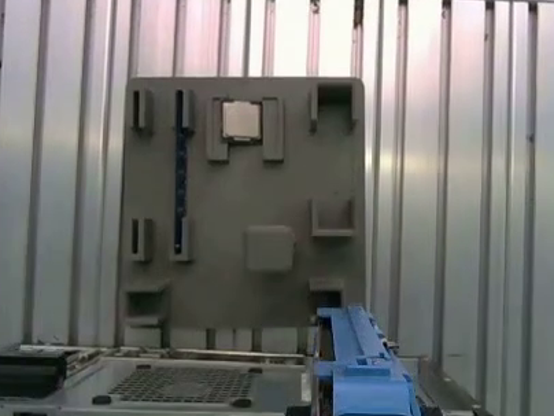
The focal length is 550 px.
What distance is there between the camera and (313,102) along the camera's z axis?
443 mm

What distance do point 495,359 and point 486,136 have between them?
0.20 meters

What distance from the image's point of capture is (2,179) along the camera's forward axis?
19.67 inches

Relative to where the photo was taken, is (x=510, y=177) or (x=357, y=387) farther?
(x=510, y=177)

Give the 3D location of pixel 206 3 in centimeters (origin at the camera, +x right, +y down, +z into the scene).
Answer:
(-6.3, -18.3, 50.0)

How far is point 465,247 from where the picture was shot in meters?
0.47

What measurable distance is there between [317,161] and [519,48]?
213 millimetres

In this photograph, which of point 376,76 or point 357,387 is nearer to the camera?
point 357,387

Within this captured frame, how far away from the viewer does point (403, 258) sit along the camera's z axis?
47.5 cm

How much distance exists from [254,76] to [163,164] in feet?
0.36

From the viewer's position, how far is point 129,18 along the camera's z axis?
1.650 feet

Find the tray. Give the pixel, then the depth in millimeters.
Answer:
[247, 203], 476 millimeters

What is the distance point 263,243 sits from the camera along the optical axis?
1.097 ft

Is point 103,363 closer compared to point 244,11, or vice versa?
point 103,363

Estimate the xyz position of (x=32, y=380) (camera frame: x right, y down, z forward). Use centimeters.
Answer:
(-14.7, 10.4, 33.6)

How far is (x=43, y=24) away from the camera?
51.1 centimetres

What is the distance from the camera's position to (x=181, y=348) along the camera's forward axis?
47.6cm

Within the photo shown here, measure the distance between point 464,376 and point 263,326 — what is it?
0.599 ft
